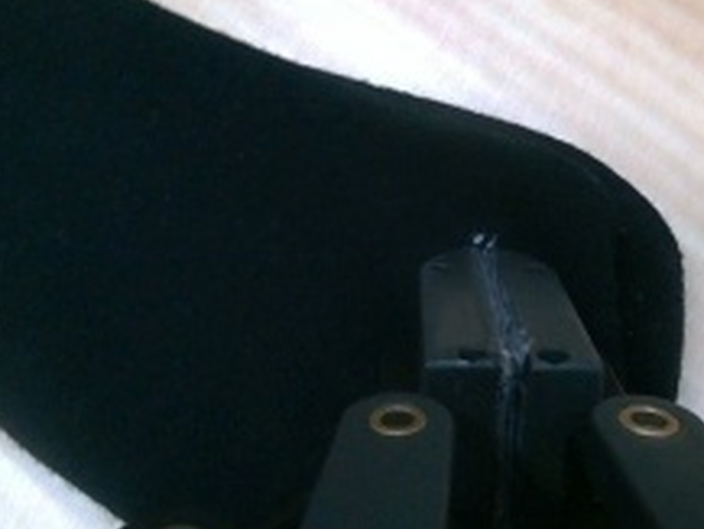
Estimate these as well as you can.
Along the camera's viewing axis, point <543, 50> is 0.137 meters out.
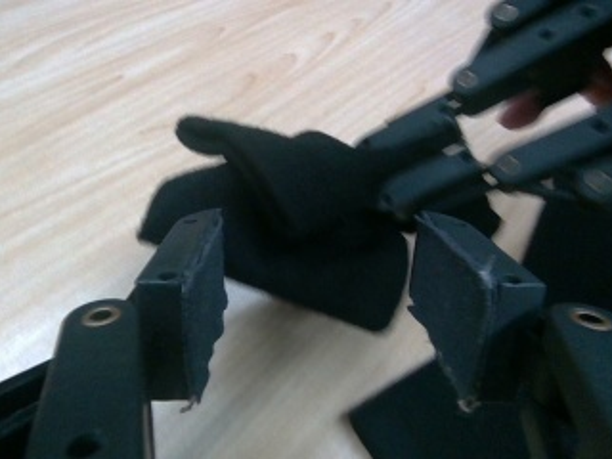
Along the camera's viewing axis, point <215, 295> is 0.089 meters out.
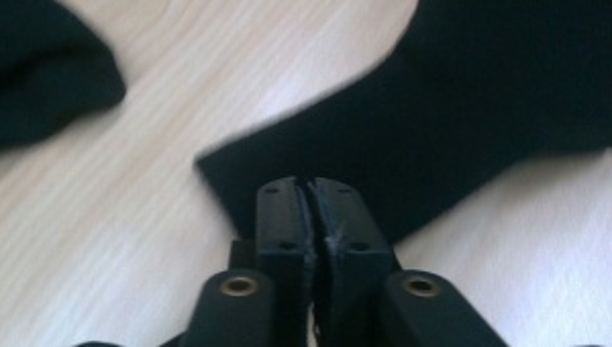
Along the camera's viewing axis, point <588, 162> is 0.170 meters out.
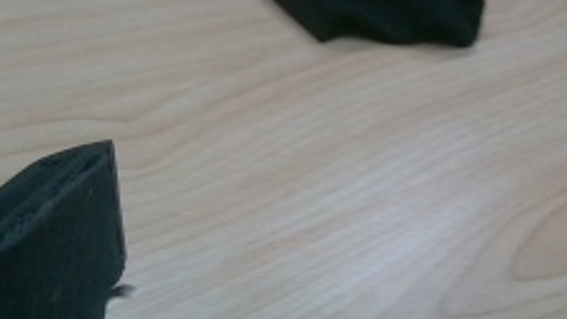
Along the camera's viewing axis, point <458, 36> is 0.252 meters out.
